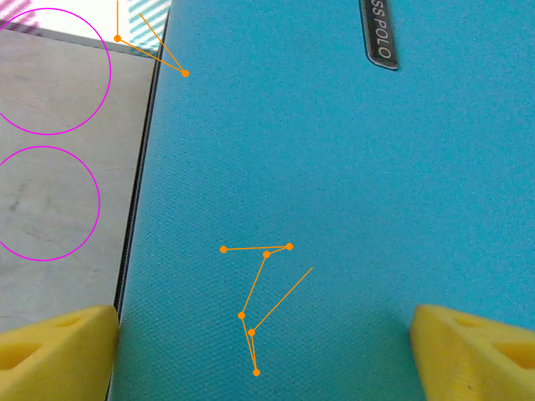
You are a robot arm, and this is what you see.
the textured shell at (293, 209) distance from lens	10 cm
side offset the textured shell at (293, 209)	Right 1 cm
